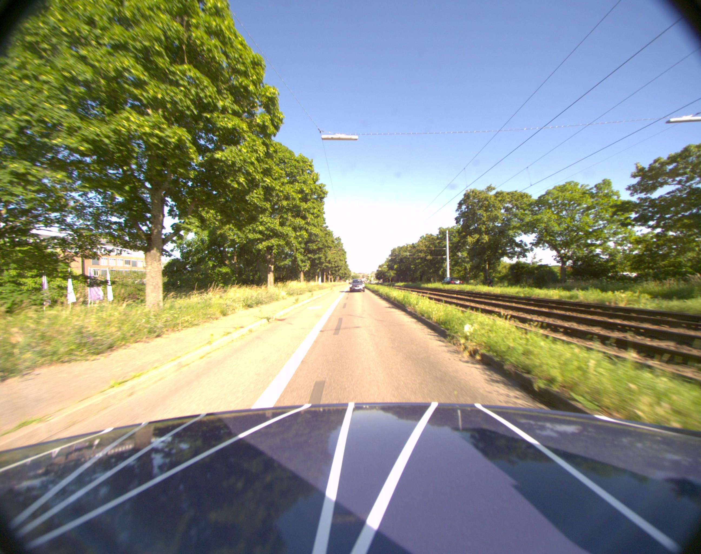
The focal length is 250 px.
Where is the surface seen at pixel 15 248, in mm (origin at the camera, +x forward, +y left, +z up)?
(9136, 12482, 1156)

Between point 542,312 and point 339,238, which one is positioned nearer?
point 542,312

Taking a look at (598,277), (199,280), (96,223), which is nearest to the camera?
(96,223)

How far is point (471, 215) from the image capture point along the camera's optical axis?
33.7 metres

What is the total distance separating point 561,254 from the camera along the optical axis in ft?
90.2

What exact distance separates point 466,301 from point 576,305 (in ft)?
14.7

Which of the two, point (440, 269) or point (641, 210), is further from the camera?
point (440, 269)

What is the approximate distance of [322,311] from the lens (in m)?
12.6

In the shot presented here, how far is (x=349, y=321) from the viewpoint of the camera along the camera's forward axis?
9.47m

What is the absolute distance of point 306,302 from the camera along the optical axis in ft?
56.0

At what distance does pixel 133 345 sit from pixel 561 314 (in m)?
13.0

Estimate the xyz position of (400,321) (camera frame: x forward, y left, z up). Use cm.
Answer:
(911, -181, -154)

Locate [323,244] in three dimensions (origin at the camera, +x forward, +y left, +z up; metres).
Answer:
(30.54, 3.47, 4.34)

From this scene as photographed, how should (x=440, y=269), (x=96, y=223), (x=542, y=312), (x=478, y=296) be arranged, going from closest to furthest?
(x=542, y=312), (x=96, y=223), (x=478, y=296), (x=440, y=269)

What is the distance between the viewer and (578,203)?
926 inches

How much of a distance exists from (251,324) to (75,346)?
4587mm

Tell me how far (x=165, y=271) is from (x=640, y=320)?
86.9 metres

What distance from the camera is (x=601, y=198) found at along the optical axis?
26.3 metres

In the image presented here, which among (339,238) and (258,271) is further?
(339,238)

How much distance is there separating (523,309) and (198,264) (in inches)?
1027

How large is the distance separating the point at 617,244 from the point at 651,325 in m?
31.6

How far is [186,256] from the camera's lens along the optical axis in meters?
21.5

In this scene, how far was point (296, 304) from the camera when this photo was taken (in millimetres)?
14902
